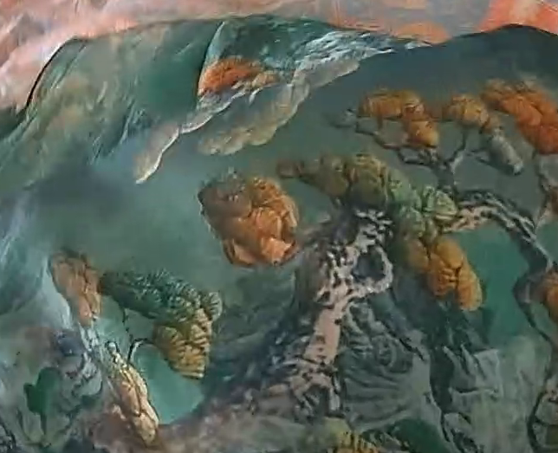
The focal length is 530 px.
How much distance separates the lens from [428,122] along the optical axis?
14.7 centimetres

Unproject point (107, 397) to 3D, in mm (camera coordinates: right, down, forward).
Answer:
(-45, 42, 128)

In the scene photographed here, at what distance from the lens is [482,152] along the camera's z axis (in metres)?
0.137

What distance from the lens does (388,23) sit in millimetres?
269

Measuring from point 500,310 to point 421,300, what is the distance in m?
0.018

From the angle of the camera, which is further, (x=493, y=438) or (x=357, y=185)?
(x=357, y=185)

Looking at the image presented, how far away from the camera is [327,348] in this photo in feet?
0.376

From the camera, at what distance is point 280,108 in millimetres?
166

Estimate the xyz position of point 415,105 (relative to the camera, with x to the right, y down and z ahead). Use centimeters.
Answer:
(3.9, -3.7, 15.2)

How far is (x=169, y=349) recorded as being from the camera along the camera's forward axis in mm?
127

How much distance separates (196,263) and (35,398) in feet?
0.198

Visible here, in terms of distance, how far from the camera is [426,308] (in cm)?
11.4

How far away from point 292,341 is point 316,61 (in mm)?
104

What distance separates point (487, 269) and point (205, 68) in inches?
5.75

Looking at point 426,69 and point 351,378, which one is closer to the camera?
point 351,378

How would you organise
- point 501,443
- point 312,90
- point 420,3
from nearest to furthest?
point 501,443
point 312,90
point 420,3

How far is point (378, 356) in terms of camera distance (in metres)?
0.110

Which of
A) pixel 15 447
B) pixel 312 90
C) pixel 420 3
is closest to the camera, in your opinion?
pixel 15 447

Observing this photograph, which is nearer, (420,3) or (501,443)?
(501,443)

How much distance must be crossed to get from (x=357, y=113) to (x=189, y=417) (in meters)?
0.097

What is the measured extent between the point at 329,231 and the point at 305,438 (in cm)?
5.1

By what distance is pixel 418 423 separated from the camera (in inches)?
3.98

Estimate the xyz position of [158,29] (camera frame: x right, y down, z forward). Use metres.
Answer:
(-0.064, -0.110, 0.272)
